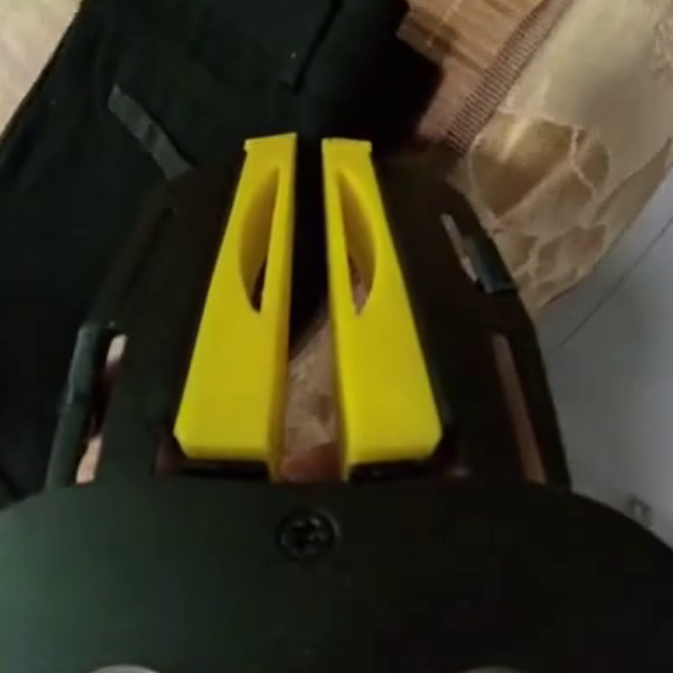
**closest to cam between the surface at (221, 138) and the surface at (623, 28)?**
The surface at (623, 28)

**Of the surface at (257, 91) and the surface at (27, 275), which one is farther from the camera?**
The surface at (27, 275)

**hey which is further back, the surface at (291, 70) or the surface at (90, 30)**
The surface at (90, 30)

